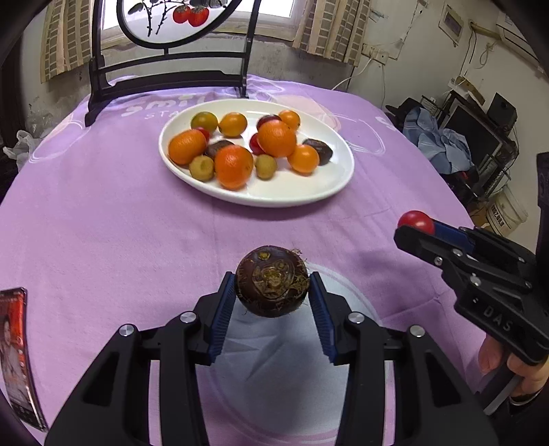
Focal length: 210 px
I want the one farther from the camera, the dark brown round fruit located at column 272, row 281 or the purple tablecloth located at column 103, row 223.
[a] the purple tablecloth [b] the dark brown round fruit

[a]

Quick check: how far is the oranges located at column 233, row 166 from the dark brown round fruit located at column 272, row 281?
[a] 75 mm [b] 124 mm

[b]

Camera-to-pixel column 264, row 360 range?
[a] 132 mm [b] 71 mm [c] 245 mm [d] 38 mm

[a]

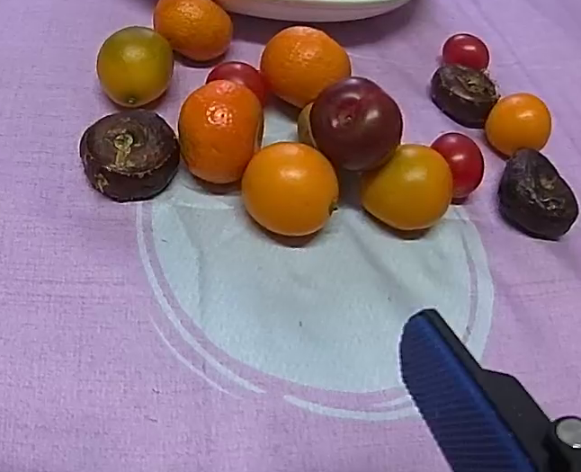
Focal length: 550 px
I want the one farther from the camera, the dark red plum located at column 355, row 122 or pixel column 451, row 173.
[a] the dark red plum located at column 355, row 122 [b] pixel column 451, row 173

[b]

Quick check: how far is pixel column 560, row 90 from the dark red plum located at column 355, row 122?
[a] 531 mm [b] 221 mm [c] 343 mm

[b]

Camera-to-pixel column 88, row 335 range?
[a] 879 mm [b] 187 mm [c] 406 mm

[b]

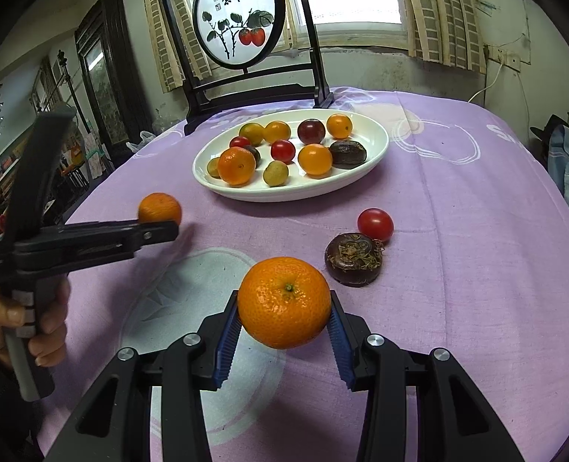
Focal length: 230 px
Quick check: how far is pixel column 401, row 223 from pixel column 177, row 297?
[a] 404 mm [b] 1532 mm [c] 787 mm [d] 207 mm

[d]

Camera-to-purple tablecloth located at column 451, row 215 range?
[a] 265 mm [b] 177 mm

[b]

